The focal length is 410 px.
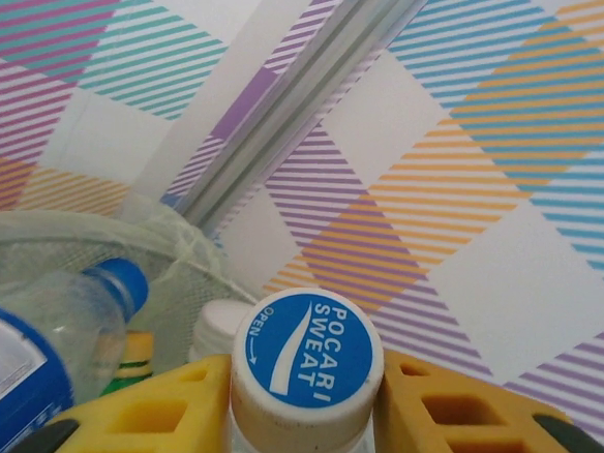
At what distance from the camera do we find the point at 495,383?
0.268 meters

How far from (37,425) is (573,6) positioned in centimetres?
35.7

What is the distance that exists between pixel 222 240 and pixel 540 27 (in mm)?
347

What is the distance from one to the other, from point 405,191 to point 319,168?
0.093 m

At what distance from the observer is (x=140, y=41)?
30.1 cm

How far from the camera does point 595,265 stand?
24.2 cm

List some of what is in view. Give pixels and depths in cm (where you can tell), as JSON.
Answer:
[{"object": "white cap", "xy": [214, 330], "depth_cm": 20.6}, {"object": "bag-lined bin", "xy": [32, 245], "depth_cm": 17.2}, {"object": "clear plastic bottle", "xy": [306, 355]}]

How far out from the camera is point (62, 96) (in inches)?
12.13

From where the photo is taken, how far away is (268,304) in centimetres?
9.0

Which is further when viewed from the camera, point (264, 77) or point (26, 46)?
point (264, 77)

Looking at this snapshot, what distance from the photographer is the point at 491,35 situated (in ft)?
0.972

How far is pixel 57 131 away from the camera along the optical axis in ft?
1.081

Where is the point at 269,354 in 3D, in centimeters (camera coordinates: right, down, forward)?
(-0.6, 2.5, 7.9)

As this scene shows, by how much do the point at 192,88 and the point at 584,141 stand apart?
297mm

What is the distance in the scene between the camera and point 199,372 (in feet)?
0.263

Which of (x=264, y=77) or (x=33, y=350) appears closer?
(x=33, y=350)

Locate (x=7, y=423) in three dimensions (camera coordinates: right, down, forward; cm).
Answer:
(-8.2, 5.5, 11.1)

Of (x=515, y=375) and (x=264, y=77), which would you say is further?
(x=264, y=77)
